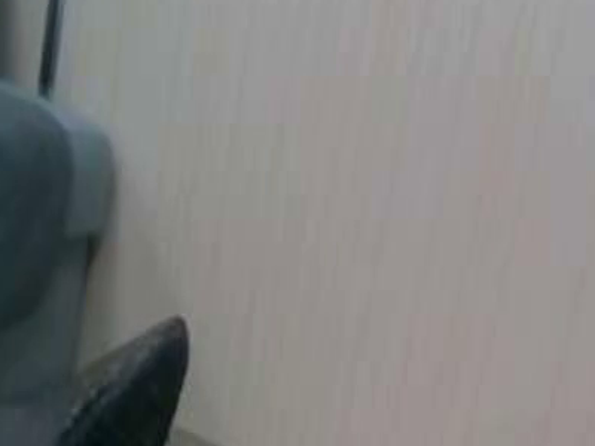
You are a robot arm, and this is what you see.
In the actual world, point [274, 353] is how far from the cream wall located at [563, 162]?
=> About 17.6 in.
Given 20 in, is the cream wall located at [563, 162] nearer the camera than that? True or false?
=> false
Can you measure point [203, 431] to point [264, 196]?
=> Looks like 11.3 in.
